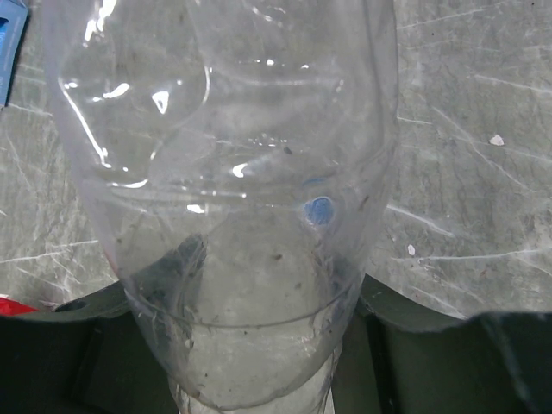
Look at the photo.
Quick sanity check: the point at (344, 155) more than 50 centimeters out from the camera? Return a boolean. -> false
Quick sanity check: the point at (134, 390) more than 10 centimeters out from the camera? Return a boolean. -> false
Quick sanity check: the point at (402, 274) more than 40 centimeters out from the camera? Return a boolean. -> false
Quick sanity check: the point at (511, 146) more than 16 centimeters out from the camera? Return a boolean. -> true
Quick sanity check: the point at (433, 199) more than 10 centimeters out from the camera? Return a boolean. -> true
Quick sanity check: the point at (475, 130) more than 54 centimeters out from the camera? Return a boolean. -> false
